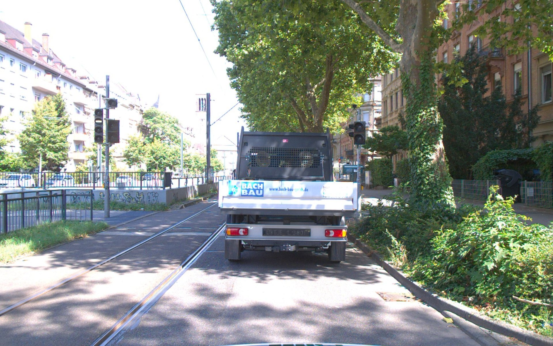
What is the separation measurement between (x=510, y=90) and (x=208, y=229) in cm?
2486

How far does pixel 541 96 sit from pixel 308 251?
24.4 metres

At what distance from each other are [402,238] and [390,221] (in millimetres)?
805

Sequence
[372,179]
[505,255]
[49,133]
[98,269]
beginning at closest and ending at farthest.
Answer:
1. [505,255]
2. [98,269]
3. [372,179]
4. [49,133]

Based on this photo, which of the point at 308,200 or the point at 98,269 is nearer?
the point at 308,200

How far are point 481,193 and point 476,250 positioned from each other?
17.9m

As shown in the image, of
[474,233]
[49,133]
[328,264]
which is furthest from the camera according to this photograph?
[49,133]

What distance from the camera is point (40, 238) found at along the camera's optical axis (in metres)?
9.44

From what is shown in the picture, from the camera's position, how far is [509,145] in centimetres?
2540

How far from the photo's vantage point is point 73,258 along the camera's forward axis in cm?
824

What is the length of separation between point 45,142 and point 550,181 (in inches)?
1680

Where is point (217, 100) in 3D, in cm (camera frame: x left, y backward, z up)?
(471, -3421, 486)

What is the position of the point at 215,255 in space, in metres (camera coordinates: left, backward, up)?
(1.22, -8.64, -1.50)

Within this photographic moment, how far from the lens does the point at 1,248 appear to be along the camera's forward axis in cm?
813

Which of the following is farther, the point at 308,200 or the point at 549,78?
the point at 549,78

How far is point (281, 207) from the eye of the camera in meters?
6.81

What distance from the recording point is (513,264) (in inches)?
196

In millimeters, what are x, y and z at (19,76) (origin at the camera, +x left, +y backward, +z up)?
(32561, -57880, 11147)

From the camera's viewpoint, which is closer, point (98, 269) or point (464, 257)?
point (464, 257)

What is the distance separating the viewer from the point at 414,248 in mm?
7983

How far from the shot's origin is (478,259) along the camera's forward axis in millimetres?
5342

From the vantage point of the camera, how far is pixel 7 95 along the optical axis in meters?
55.1

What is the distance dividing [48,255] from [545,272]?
25.9ft
